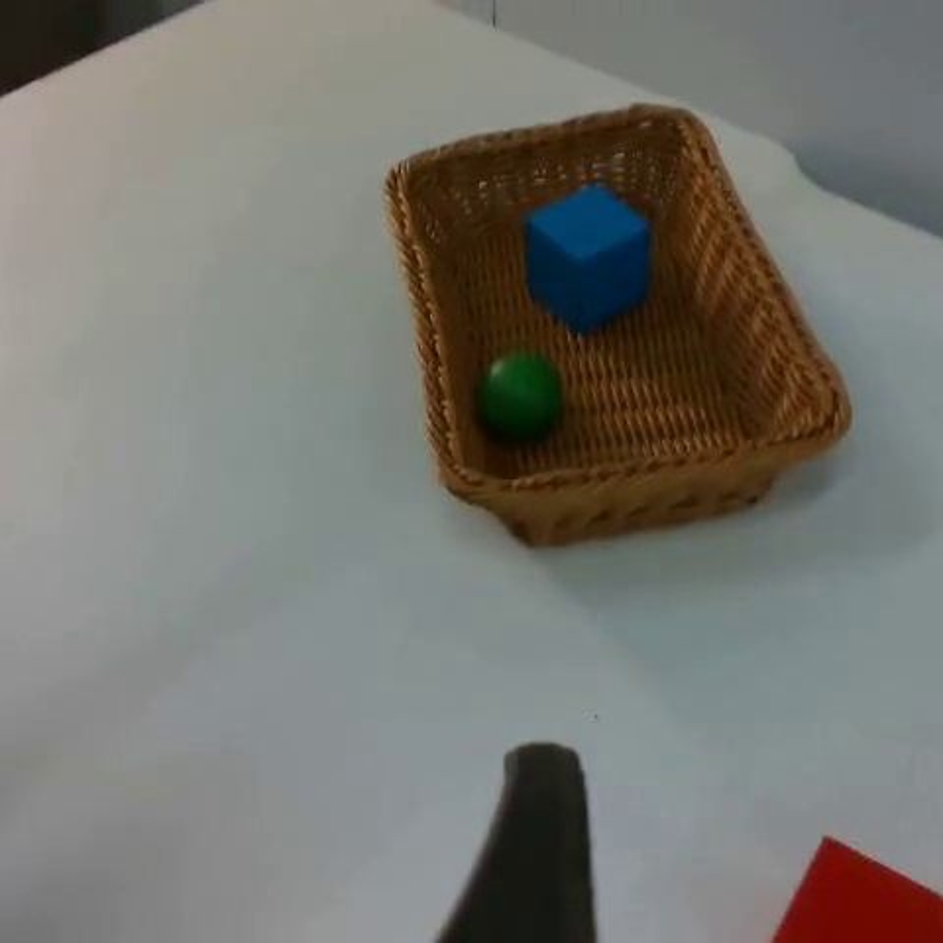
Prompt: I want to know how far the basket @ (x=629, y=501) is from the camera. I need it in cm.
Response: approx. 56 cm

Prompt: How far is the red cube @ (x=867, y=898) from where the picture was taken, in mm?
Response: approx. 409 mm

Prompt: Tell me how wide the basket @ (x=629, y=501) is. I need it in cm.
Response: approx. 19 cm

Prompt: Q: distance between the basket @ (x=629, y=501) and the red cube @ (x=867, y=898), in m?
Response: approx. 0.21 m

